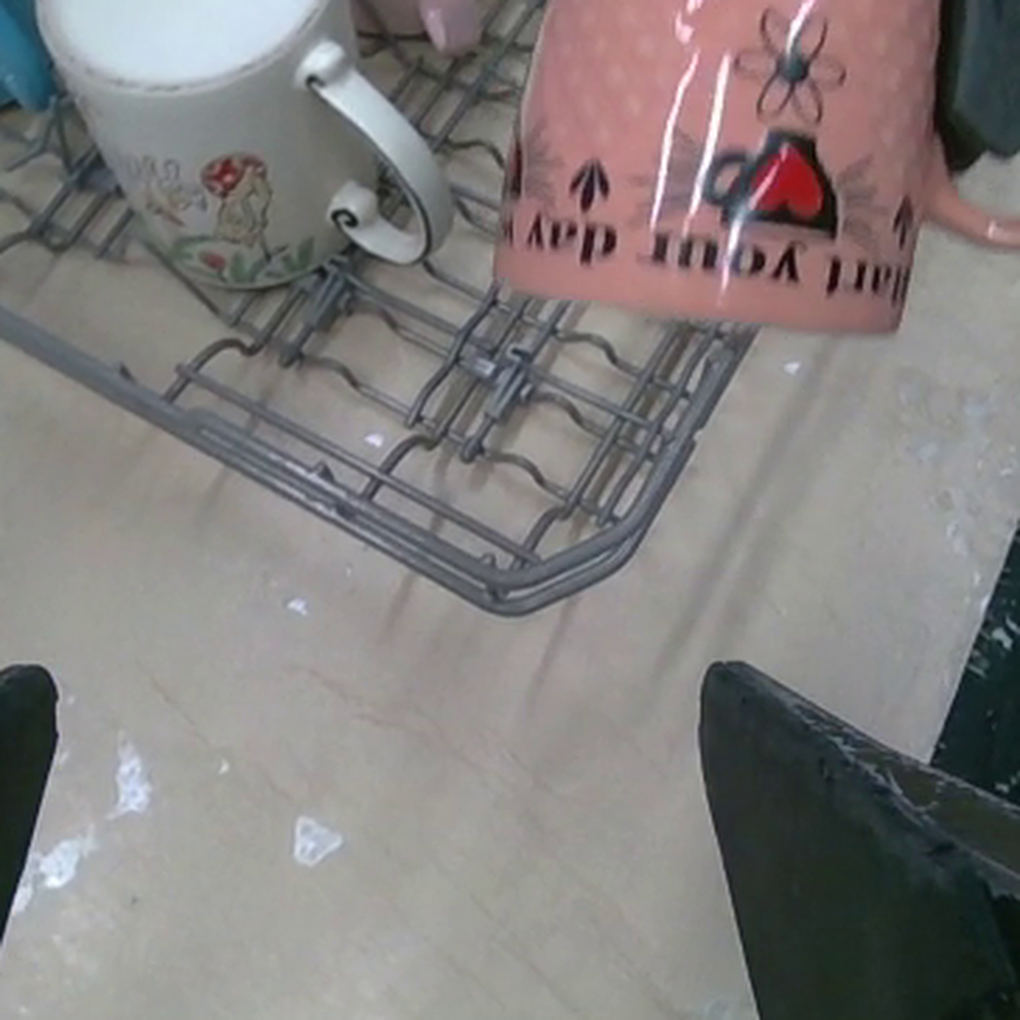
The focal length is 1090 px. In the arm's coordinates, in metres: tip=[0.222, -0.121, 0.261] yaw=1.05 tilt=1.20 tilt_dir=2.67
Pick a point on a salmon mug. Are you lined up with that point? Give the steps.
Salmon mug: pixel (729, 152)
Where the gripper would land if it went straight down: (483, 833)
Gap right in the image ≈ 0.053 m
Gap up in the image ≈ 0.075 m
Image right, in the arm's axes = (cos(yaw), sin(yaw)) = (cos(1.05), sin(1.05)) = (0.498, 0.867)
Image up, in the arm's axes = (-sin(yaw), cos(yaw)) = (-0.867, 0.498)
Move = gap right · image right + gap up · image up = 0.053 · (0.498, 0.867) + 0.075 · (-0.867, 0.498) = (-0.039, 0.083) m
Target = tip + move = (0.222, -0.121) + (-0.039, 0.083) = (0.183, -0.038) m
Length of the move = √((-0.039)² + 0.083²) = 0.092 m
Lined up (within 0.02 m)? 0.092 ≥ 0.02, so no
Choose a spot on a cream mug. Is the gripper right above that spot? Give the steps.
Cream mug: pixel (191, 9)
Where the gripper would land if it went straight down: (483, 833)
Gap right in the image ≈ -0.082 m
Gap up in the image ≈ 0.246 m
Image right, in the arm's axes = (cos(yaw), sin(yaw)) = (cos(1.05), sin(1.05)) = (0.498, 0.867)
Image up, in the arm's axes = (-sin(yaw), cos(yaw)) = (-0.867, 0.498)
Move = gap right · image right + gap up · image up = -0.082 · (0.498, 0.867) + 0.246 · (-0.867, 0.498) = (-0.254, 0.051) m
Target = tip + move = (0.222, -0.121) + (-0.254, 0.051) = (-0.032, -0.070) m
Length of the move = √((-0.254)² + 0.051²) = 0.259 m
Lined up (within 0.02 m)? 0.259 ≥ 0.02, so no
